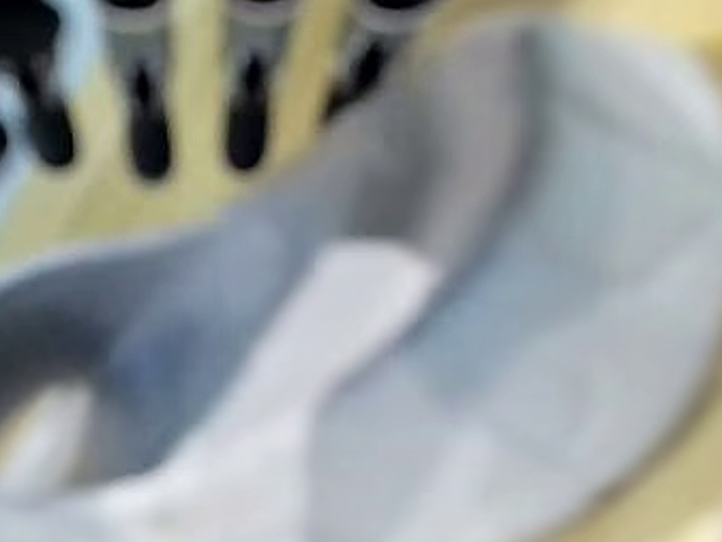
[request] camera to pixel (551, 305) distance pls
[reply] 9.9 cm
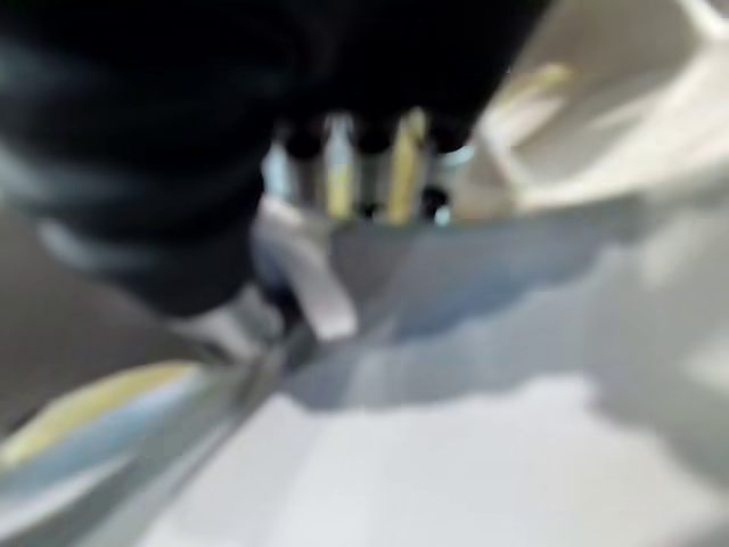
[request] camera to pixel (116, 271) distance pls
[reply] 7.5 cm
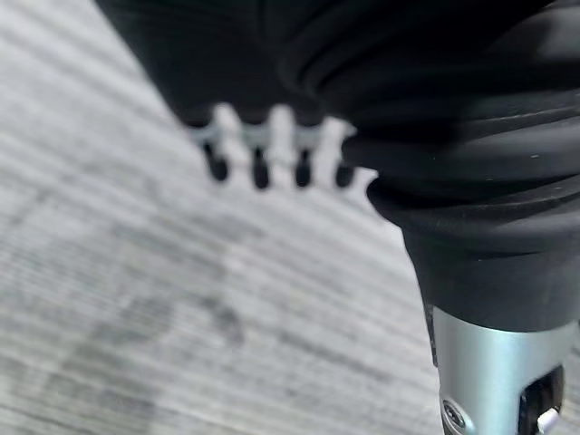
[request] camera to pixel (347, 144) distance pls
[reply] 8.0 cm
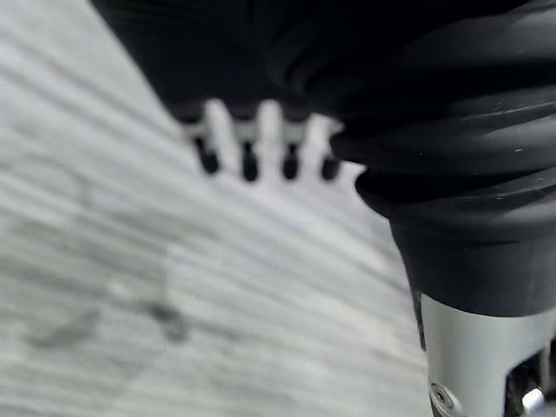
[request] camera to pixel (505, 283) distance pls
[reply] 7.9 cm
